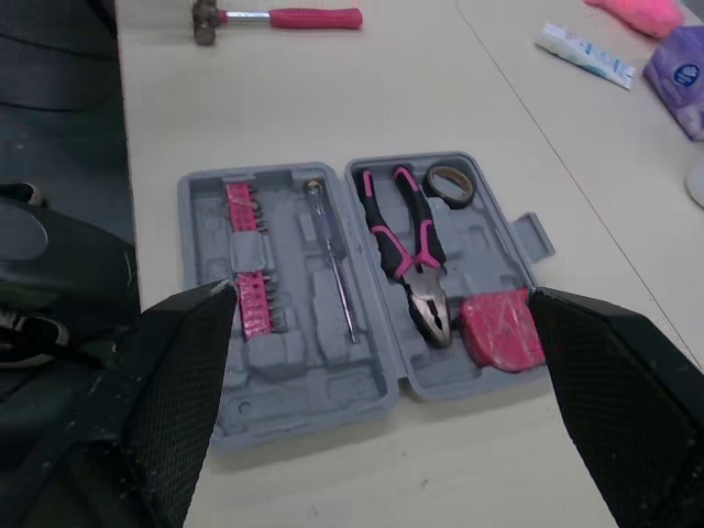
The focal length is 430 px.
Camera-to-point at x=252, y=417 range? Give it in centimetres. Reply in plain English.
Somewhere near 25.3 centimetres.

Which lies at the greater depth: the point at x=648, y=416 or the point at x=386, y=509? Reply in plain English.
The point at x=386, y=509.

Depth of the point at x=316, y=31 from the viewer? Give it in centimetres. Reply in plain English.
Depth: 46.6 centimetres.

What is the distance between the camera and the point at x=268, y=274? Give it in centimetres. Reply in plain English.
Looks like 29.6 centimetres.

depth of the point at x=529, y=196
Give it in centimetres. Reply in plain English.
About 39.0 centimetres.

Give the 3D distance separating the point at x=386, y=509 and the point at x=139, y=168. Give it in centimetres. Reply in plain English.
Somewhere around 30.3 centimetres.

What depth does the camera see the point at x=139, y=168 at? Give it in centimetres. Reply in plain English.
33.7 centimetres or so.

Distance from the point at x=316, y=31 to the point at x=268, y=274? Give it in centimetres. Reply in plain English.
Around 31.5 centimetres, point to point.

